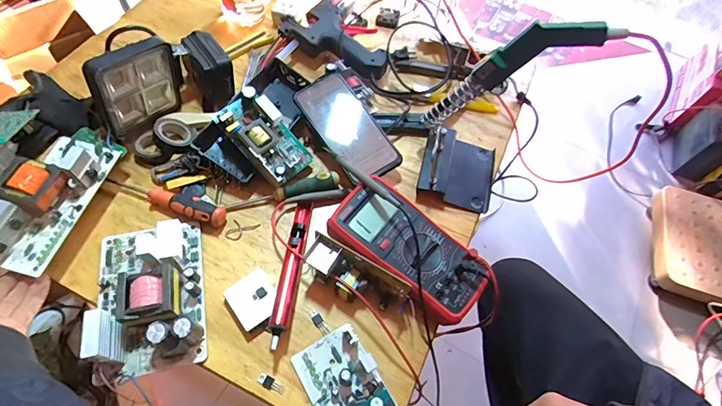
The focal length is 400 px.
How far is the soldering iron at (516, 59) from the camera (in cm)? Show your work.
Edge pixels: (423, 123), (622, 29)
Physical span across the line of sight: about 25.3 cm
Span in the image = sqrt((622 - 423)^2 + (123 - 29)^2) = 220 px
Distance = focal length * physical span / span in the image = 400 * 25.3 / 220 = 46.0 cm
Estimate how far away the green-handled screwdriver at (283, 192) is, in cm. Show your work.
Edge pixels: (225, 207), (339, 180)
Physical span across the line of sight: about 15.0 cm
Span in the image = sqrt((339 - 225)^2 + (207 - 180)^2) = 117 px
Distance = focal length * physical span / span in the image = 400 * 15.0 / 117 = 51.3 cm
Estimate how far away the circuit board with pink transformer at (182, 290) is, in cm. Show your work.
Edge pixels: (143, 229), (143, 375)
Physical span across the line of sight: about 15.6 cm
Span in the image = 375 - 229 = 146 px
Distance = focal length * physical span / span in the image = 400 * 15.6 / 146 = 42.7 cm
